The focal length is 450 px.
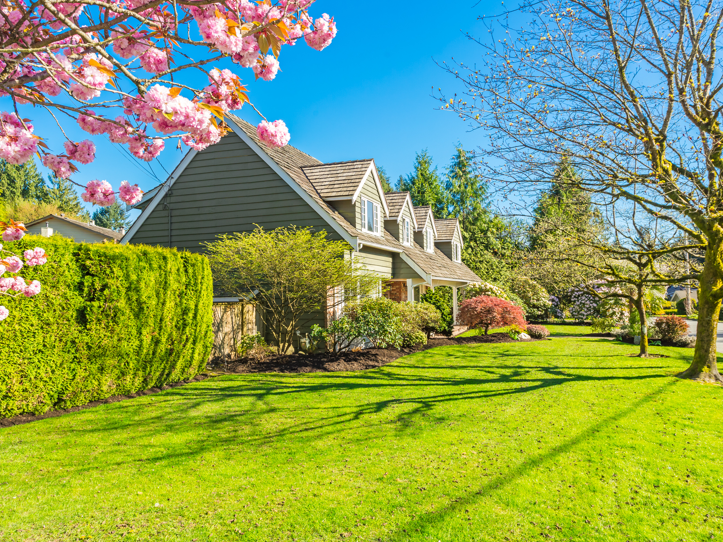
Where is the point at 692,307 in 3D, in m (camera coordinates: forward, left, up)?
(41.61, -30.52, -3.36)

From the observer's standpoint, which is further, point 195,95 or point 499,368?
point 499,368

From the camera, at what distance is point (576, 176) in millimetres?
9268

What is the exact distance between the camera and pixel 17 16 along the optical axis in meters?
3.44

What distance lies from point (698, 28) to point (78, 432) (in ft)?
40.7

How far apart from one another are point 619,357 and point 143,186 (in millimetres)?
14570

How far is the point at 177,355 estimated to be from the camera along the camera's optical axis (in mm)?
10094

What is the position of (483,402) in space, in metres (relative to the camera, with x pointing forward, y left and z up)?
(8.55, -2.32, -2.50)

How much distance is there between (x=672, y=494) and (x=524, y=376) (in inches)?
251

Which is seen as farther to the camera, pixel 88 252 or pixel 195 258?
pixel 195 258

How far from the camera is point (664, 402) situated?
27.9 feet

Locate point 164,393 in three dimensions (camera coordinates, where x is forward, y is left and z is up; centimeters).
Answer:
(925, 408, -255)

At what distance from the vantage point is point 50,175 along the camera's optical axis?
3853 mm

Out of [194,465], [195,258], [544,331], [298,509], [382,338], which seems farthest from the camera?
[544,331]

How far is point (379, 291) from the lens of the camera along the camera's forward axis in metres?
16.3

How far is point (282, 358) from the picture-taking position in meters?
12.8

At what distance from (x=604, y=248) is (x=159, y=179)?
34.1 ft

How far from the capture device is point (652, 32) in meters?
8.86

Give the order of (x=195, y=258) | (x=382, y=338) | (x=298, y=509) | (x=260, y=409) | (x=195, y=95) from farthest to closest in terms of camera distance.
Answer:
(x=382, y=338), (x=195, y=258), (x=260, y=409), (x=298, y=509), (x=195, y=95)

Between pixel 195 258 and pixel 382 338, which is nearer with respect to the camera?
pixel 195 258

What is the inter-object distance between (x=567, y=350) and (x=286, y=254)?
35.4 feet

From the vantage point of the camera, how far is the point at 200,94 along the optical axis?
10.7 feet

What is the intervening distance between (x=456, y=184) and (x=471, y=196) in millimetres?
1898
